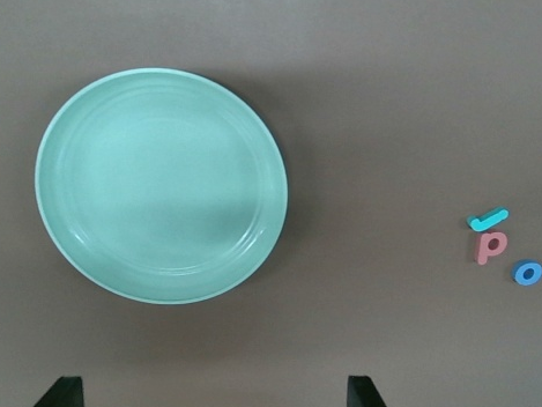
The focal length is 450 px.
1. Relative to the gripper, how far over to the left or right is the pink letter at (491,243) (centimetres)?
right by 23.4
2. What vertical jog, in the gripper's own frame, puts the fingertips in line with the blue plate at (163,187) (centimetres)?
up by 6.8
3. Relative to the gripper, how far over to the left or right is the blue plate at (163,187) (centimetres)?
left by 5.8
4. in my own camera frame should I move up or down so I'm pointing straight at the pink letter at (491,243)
up
